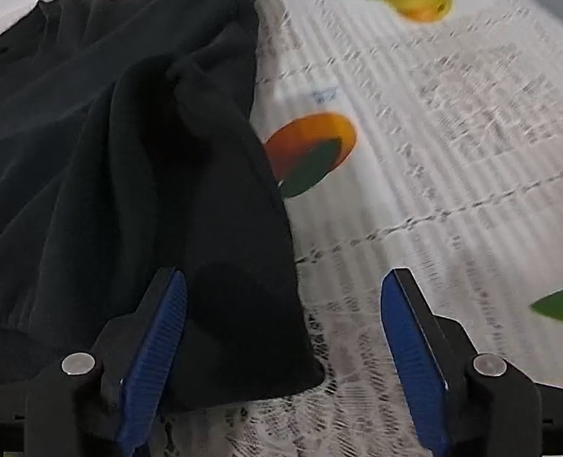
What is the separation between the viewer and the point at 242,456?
5.56 inches

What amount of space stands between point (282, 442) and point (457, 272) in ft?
0.29

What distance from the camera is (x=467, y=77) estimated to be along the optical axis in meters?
0.22

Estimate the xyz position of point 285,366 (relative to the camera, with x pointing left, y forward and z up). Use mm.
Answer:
(-1, 146, -46)

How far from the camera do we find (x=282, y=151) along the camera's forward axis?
0.698 ft

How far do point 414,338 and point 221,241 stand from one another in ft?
0.28

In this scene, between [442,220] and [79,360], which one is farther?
[442,220]

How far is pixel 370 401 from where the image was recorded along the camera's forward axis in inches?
5.71

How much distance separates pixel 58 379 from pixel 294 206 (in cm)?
13.6

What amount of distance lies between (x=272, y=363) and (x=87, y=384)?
8.1 cm

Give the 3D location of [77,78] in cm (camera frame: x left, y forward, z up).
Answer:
(13.6, 26.5, 9.6)

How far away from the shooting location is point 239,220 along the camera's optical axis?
0.535 ft

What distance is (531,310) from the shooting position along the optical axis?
14.8 cm

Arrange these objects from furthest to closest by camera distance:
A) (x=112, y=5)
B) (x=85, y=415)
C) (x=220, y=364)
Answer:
1. (x=112, y=5)
2. (x=220, y=364)
3. (x=85, y=415)

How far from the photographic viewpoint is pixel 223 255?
0.16m

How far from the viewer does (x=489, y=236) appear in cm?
16.8

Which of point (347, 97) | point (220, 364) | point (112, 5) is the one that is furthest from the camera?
point (112, 5)

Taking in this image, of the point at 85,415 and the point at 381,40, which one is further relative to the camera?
the point at 381,40

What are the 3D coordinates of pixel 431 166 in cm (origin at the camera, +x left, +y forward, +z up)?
(-6.7, 19.2, 2.6)

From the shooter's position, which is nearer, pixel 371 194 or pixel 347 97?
pixel 371 194

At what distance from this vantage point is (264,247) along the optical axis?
159 millimetres

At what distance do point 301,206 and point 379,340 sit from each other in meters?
0.07

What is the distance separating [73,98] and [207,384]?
20.7 centimetres
